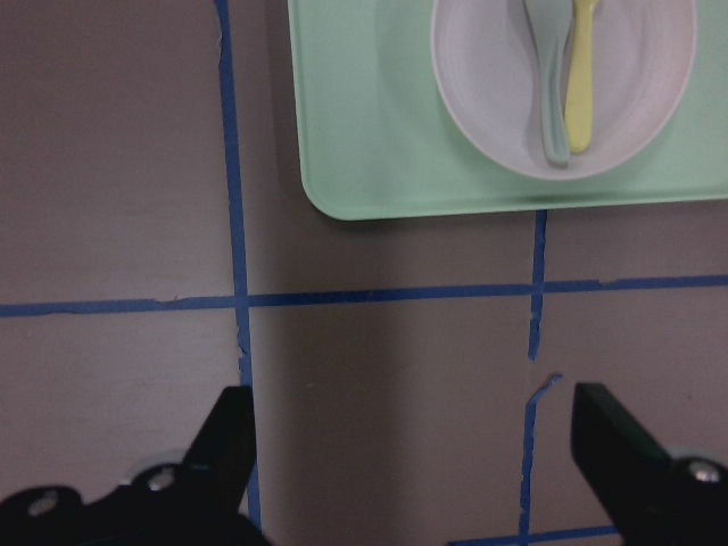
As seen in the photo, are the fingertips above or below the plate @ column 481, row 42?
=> Below.
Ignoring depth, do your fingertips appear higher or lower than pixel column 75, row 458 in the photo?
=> Higher.
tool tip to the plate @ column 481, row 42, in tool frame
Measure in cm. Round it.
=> 6 cm right / 15 cm up / 26 cm forward.
